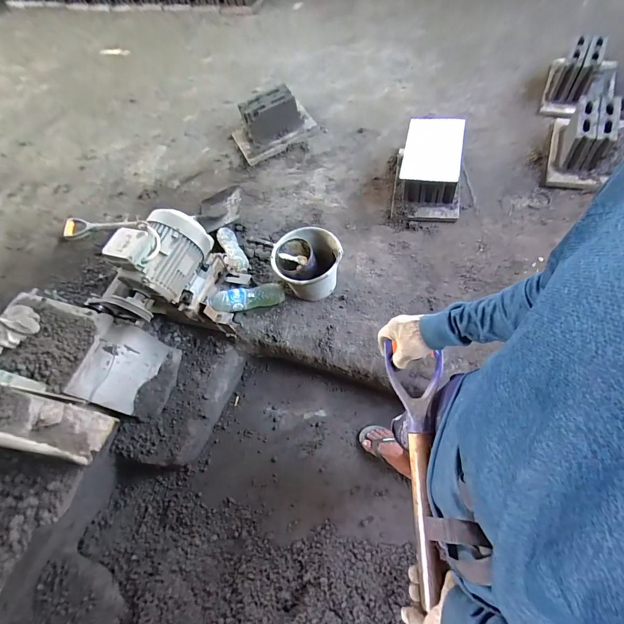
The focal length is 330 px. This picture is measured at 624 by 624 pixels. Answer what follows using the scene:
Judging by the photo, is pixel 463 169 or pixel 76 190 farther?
pixel 76 190

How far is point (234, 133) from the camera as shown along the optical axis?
182.8 cm

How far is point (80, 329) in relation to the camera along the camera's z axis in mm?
1081

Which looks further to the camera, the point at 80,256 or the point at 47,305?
the point at 80,256

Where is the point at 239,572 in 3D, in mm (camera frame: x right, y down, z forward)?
(-234, 848, 1079)

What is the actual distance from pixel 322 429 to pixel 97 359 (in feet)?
2.643

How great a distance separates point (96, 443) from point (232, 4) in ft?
8.530

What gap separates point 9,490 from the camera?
21.42 inches

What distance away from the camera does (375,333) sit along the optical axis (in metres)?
1.220

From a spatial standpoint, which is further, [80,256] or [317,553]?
[80,256]

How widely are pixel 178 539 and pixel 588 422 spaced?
1.345 meters

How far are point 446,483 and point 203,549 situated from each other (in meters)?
1.046

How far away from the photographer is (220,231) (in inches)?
61.11

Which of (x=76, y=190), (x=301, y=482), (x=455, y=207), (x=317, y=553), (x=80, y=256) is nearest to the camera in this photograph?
(x=317, y=553)

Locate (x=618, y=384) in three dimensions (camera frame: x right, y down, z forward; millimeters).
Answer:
(162, 38, 169)

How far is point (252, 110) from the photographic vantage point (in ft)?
5.363

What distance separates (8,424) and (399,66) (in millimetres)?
2226

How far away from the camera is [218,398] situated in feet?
4.355

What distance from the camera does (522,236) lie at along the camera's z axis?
1316 millimetres

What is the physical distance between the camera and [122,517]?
122.3cm

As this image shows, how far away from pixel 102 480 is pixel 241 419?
558 millimetres

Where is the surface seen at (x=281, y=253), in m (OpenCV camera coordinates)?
(-0.109, -0.218, 1.249)

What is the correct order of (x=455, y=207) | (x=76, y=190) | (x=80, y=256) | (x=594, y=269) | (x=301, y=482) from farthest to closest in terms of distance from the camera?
1. (x=76, y=190)
2. (x=80, y=256)
3. (x=455, y=207)
4. (x=301, y=482)
5. (x=594, y=269)
